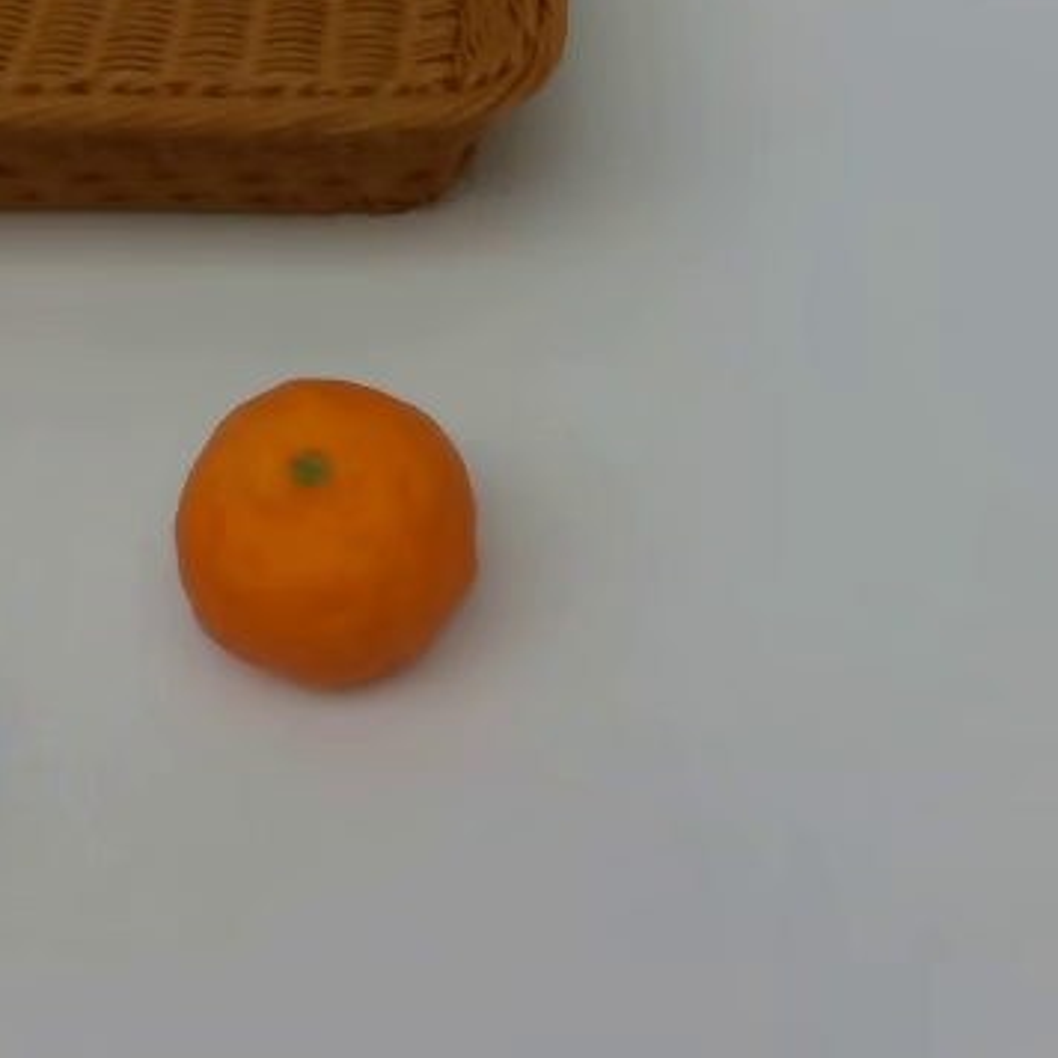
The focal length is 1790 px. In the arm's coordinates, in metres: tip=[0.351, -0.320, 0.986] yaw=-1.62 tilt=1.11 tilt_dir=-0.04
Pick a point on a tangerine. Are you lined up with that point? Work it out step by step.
Tangerine: at (325, 533)
Spot straight below the gripper: below the picture
Offset right in the picture ≈ -0.049 m
Offset up in the picture ≈ 0.179 m
Picture right, in the arm's axes = (cos(yaw), sin(yaw)) = (cos(-1.62), sin(-1.62)) = (-0.049, -0.999)
Picture up, in the arm's axes = (-sin(yaw), cos(yaw)) = (0.999, -0.049)
Move = offset right * picture right + offset up * picture up = -0.049 * (-0.049, -0.999) + 0.179 * (0.999, -0.049) = (0.181, 0.040) m
Target = tip + move = (0.351, -0.320) + (0.181, 0.040) = (0.532, -0.280) m
Length of the move = sqrt(0.181^2 + 0.040^2) = 0.185 m
Lined up (within 0.02 m)? 0.185 >= 0.02, so no
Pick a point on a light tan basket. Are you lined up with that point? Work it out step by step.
Light tan basket: at (69, 138)
Spot straight below the gripper: below the picture
Offset right in the picture ≈ -0.130 m
Offset up in the picture ≈ 0.327 m
Picture right, in the arm's axes = (cos(yaw), sin(yaw)) = (cos(-1.62), sin(-1.62)) = (-0.049, -0.999)
Picture up, in the arm's axes = (-sin(yaw), cos(yaw)) = (0.999, -0.049)
Move = offset right * picture right + offset up * picture up = -0.130 * (-0.049, -0.999) + 0.327 * (0.999, -0.049) = (0.333, 0.114) m
Target = tip + move = (0.351, -0.320) + (0.333, 0.114) = (0.684, -0.206) m
Length of the move = sqrt(0.333^2 + 0.114^2) = 0.352 m
Lined up (within 0.02 m)? 0.352 >= 0.02, so no
